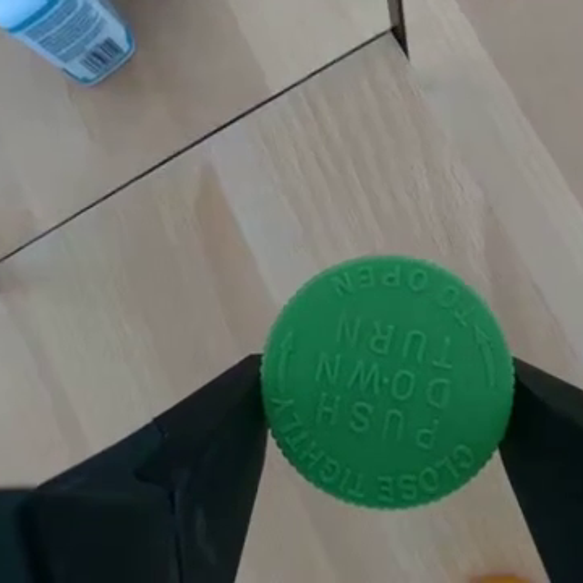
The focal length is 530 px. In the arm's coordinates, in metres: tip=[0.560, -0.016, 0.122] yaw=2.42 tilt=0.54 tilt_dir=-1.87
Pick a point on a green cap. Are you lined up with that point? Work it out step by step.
Green cap: at (387, 384)
Going straight down, the gripper lands at: (387, 379)
Error right in the image ≈ 0.003 m
Error up in the image ≈ 0.000 m
Image right, in the arm's axes = (cos(yaw), sin(yaw)) = (cos(2.42), sin(2.42)) = (-0.751, 0.661)
Image up, in the arm's axes = (-sin(yaw), cos(yaw)) = (-0.661, -0.751)
Move = error right * image right + error up * image up = 0.003 * (-0.751, 0.661) + 0.000 * (-0.661, -0.751) = (-0.002, 0.002) m
Target = tip + move = (0.560, -0.016) + (-0.002, 0.002) = (0.558, -0.014) m
Length of the move = sqrt((-0.002)^2 + 0.002^2) = 0.003 m
Lined up (within 0.02 m)? 0.003 < 0.02, so yes
